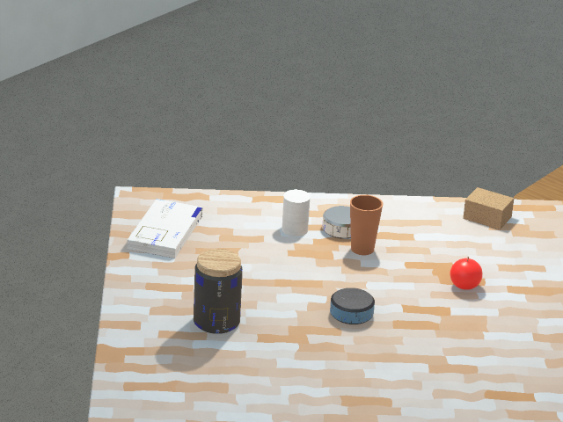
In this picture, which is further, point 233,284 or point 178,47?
point 178,47

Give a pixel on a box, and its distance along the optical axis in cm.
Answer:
(164, 229), 370.4 cm

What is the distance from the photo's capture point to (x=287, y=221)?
3740 millimetres

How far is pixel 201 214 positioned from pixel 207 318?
0.43 meters

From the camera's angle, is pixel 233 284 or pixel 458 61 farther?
pixel 458 61

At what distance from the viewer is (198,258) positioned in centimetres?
338.2

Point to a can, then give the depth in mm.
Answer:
[352, 306], 3463 mm

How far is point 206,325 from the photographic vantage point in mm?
3410

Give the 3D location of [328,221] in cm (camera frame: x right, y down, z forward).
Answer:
(9.8, 2.3, 374.6)

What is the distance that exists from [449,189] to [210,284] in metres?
2.67

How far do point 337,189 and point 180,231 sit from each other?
2.23 metres

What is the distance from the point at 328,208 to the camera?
378.9 centimetres

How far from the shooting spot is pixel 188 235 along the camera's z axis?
3.72 meters

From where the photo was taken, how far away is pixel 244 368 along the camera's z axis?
10.909ft

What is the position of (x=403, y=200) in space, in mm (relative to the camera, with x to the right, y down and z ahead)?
(263, -22, 3906)

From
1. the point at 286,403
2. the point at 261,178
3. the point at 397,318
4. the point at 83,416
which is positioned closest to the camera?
the point at 286,403

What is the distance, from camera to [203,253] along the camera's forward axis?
3.40 m

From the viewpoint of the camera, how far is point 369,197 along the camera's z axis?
3.69m

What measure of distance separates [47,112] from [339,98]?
3.419 feet
